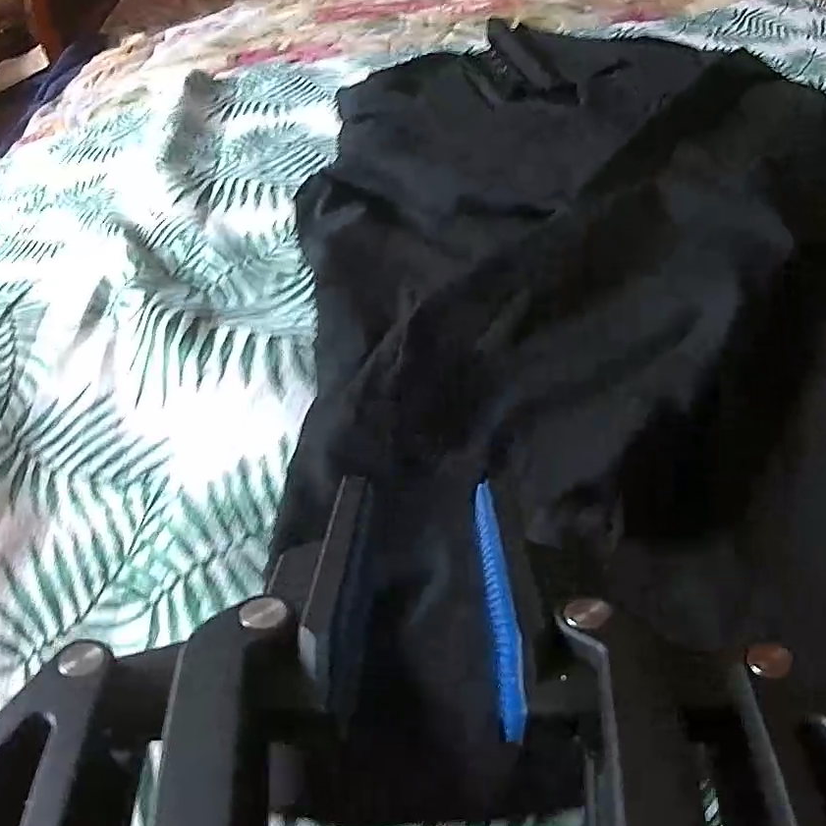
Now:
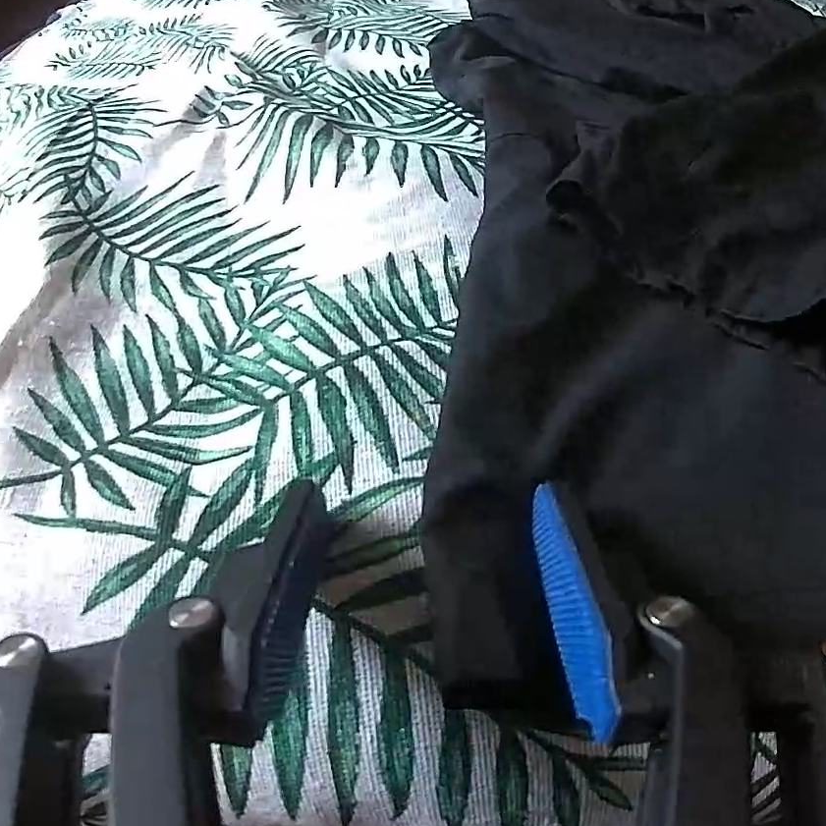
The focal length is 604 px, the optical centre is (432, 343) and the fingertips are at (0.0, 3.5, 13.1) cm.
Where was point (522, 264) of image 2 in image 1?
[330, 466]
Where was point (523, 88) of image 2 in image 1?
[366, 247]
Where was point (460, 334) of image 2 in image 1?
[278, 539]
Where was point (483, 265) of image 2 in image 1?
[299, 469]
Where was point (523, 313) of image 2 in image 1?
[328, 515]
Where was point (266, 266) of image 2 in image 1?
[150, 476]
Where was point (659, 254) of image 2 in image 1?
[442, 450]
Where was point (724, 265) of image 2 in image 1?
[508, 443]
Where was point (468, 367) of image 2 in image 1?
[280, 575]
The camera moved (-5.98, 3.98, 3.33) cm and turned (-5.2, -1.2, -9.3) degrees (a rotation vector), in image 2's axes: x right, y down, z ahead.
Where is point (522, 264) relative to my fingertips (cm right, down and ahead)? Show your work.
Same point in image 1: (330, 466)
Lens distortion: small
With the camera's turn undone = (330, 466) rotated by (5.2, 1.2, 9.3) degrees = (330, 393)
Disparity in x = 330 - 522 = -192 px
Pixels from centre = 330 - 432 = -102 px
Depth = (focal length * move right - pixels from centre * move ahead) / disparity = (604 * (-5.98) - (-102) * 3.33) / (-192) = (-3611.92 - (-339.66)) / (-192) = -3272.26 / (-192) = 17.0 cm
Right of the camera = (x - centre x) * depth / focal length = (522 - 432) * 17.0 / 604 = 2.5 cm
Down from the camera = (y - centre y) * depth / focal length = (264 - 343) * 17.0 / 604 = -2.2 cm
Offset = (right, down, depth) - fingertips = (2.5, -2.2, 17.0) - (0.0, 3.5, 13.1) = (2.5, -5.7, 3.9) cm
Would closing now pinch that exact spot? no
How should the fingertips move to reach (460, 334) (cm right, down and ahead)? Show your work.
Same point in image 1: (278, 539)
Lens distortion: small
With the camera's turn undone = (278, 539) rotated by (5.2, 1.2, 9.3) degrees = (270, 454)
Disparity in x = 270 - 460 = -190 px
Pixels from centre = 270 - 432 = -162 px
Depth = (focal length * move right - pixels from centre * move ahead) / disparity = (604 * (-5.98) - (-162) * 3.33) / (-190) = (-3611.92 - (-539.46)) / (-190) = -3072.46 / (-190) = 16.2 cm
Right of the camera = (x - centre x) * depth / focal length = (460 - 432) * 16.2 / 604 = 0.8 cm
Down from the camera = (y - centre y) * depth / focal length = (334 - 343) * 16.2 / 604 = -0.2 cm
Offset = (right, down, depth) - fingertips = (0.8, -0.2, 16.2) - (0.0, 3.5, 13.1) = (0.8, -3.7, 3.1) cm
Would closing now pinch that exact spot? no
